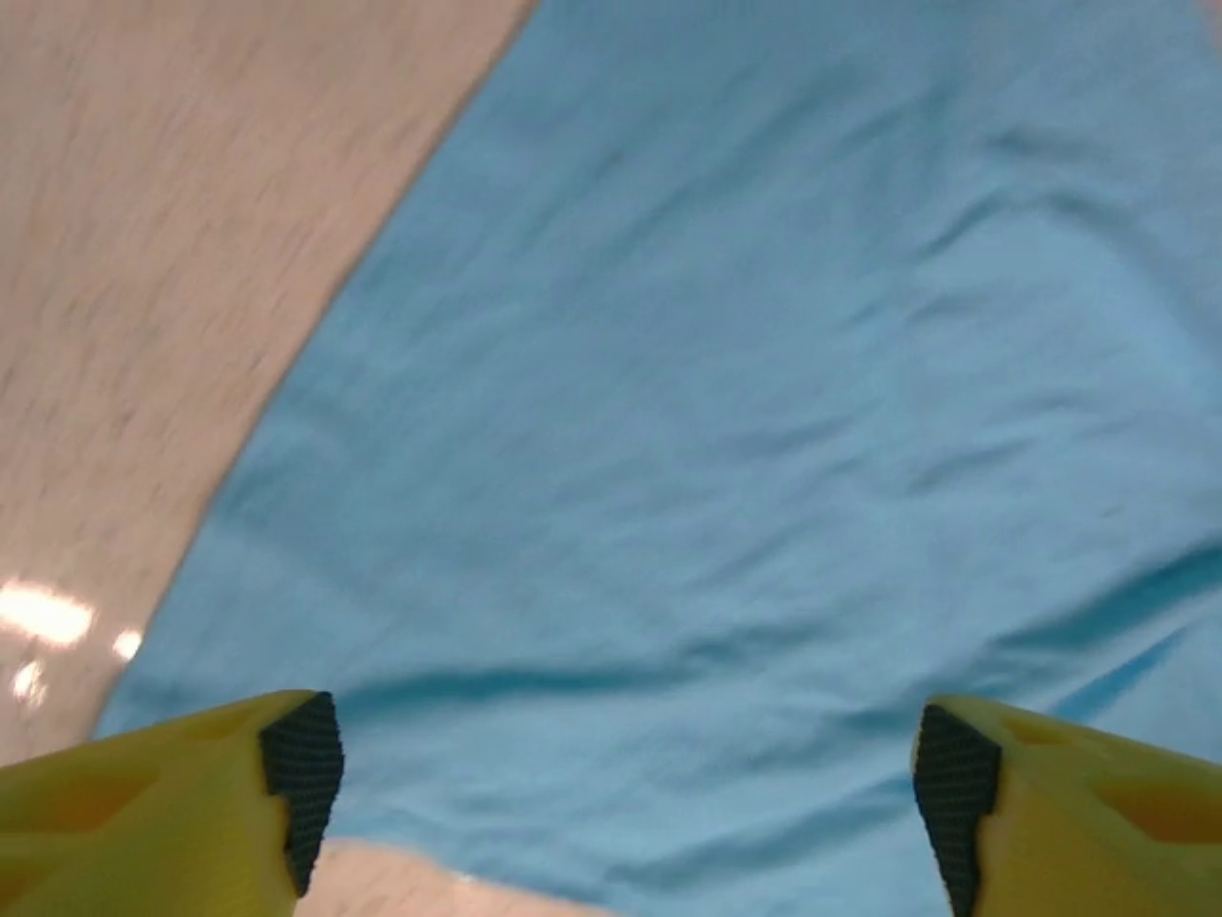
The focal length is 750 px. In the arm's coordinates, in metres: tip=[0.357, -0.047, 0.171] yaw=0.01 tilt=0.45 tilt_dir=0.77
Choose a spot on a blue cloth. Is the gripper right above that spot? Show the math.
Blue cloth: pixel (757, 402)
Going straight down, the gripper lands at: (464, 485)
Offset right in the image ~ 0.103 m
Offset up in the image ~ 0.024 m
Image right, in the arm's axes = (cos(yaw), sin(yaw)) = (cos(0.01), sin(0.01)) = (1.000, 0.010)
Image up, in the arm's axes = (-sin(yaw), cos(yaw)) = (-0.010, 1.000)
Move = offset right * image right + offset up * image up = 0.103 * (1.000, 0.010) + 0.024 * (-0.010, 1.000) = (0.103, 0.025) m
Target = tip + move = (0.357, -0.047) + (0.103, 0.025) = (0.460, -0.022) m
Length of the move = sqrt(0.103**2 + 0.025**2) = 0.106 m
Lined up (within 0.02 m)? 0.106 >= 0.02, so no
